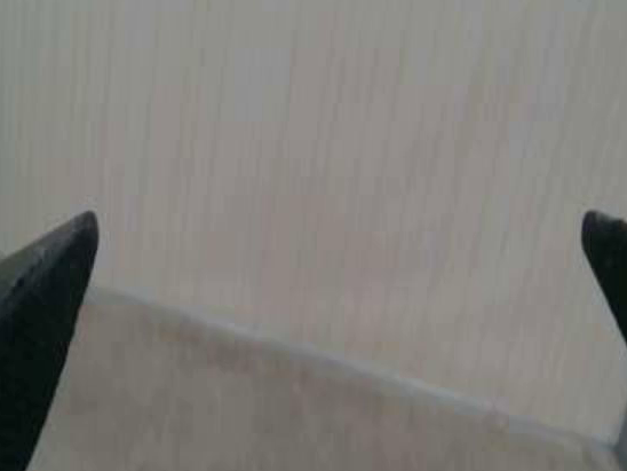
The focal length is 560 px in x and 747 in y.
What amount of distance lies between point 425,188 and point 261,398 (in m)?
0.30

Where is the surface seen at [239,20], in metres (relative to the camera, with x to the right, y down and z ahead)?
(-0.098, -0.210, 0.712)

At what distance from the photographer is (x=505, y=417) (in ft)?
2.71

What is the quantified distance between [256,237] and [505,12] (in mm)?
394

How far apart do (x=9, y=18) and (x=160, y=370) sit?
1.390ft

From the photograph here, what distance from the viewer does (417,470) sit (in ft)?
2.24

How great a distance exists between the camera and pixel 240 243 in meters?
0.80

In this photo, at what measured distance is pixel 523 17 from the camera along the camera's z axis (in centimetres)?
67.2

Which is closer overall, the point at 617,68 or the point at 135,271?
the point at 617,68

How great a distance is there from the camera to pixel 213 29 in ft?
2.36

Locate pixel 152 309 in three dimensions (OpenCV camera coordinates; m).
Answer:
(-0.243, 0.083, 0.827)

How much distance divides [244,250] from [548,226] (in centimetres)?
41.5

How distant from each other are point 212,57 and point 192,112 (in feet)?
0.21

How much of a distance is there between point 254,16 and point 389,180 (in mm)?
240

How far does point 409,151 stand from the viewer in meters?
0.73

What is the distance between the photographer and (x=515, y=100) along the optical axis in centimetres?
70.1

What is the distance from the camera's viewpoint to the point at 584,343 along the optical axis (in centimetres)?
78.0

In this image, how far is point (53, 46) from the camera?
74.8 centimetres

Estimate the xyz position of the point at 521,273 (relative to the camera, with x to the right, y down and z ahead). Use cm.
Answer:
(27.8, 3.8, 76.3)
